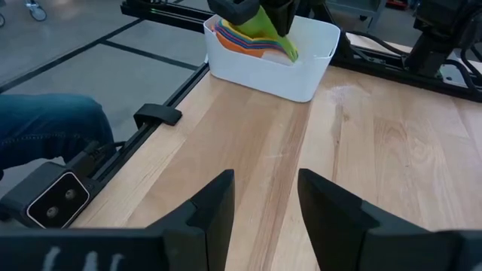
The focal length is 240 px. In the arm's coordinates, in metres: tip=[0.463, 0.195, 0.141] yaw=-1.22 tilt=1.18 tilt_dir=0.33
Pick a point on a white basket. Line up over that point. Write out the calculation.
White basket: at (287, 81)
Spot straight below the gripper: below the image
Error right in the image ≈ 0.059 m
Error up in the image ≈ 0.251 m
Image right, in the arm's axes = (cos(yaw), sin(yaw)) = (cos(-1.22), sin(-1.22)) = (0.344, -0.939)
Image up, in the arm's axes = (-sin(yaw), cos(yaw)) = (0.939, 0.344)
Move = error right × image right + error up × image up = 0.059 × (0.344, -0.939) + 0.251 × (0.939, 0.344) = (0.256, 0.031) m
Goal = tip + move = (0.463, 0.195) + (0.256, 0.031) = (0.719, 0.226) m
Length of the move = √(0.256² + 0.031²) = 0.258 m
Lined up already (within 0.02 m)? 0.258 ≥ 0.02, so no
